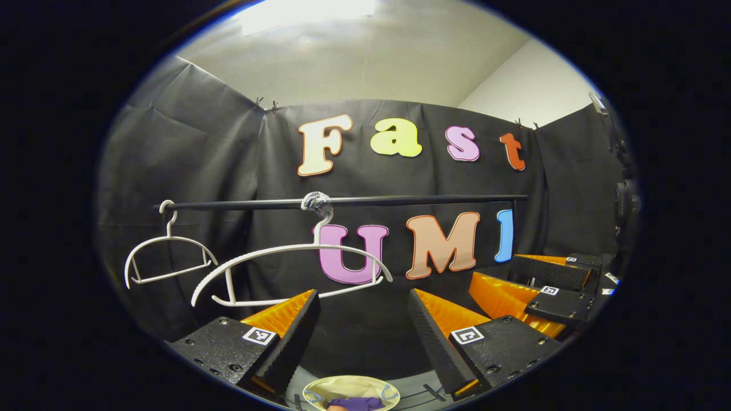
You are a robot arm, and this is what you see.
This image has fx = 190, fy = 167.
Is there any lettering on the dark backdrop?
Yes, there are big colorful letters on it.
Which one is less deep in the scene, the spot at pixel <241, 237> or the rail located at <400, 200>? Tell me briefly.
Pretty sure it's the rail located at <400, 200>.
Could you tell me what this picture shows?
A fisheye view shows black and orange gripper fingers in front of white hangers on a dark rod, with colorful letters spelling "Fast UMI" on a black curtain behind them.
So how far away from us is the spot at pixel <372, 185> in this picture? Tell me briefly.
Estimated at 28.2 in.
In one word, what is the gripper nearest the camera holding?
Nothing
